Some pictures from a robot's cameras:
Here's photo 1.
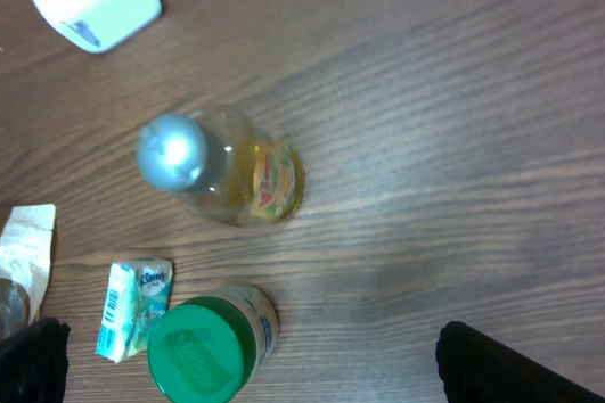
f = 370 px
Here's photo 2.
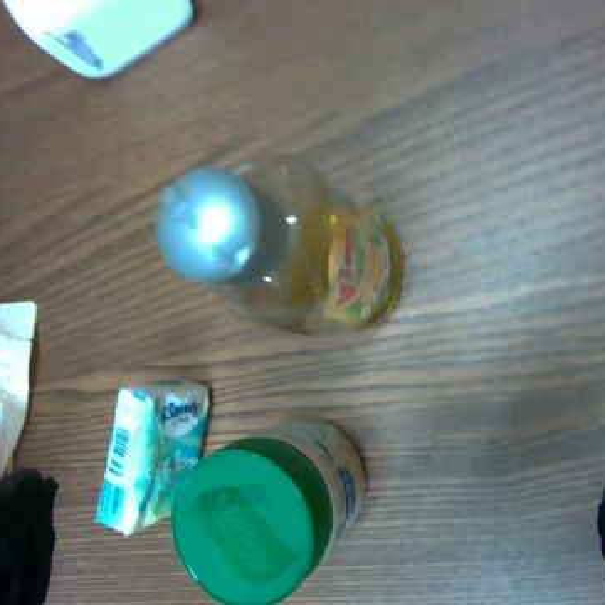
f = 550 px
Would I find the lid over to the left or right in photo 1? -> left
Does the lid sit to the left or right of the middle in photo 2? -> left
